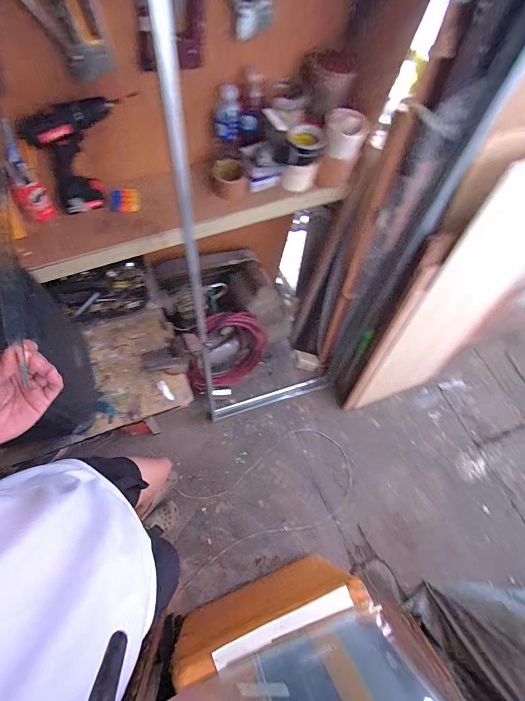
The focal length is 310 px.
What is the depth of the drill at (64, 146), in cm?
71.1
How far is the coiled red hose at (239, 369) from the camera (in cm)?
120.9
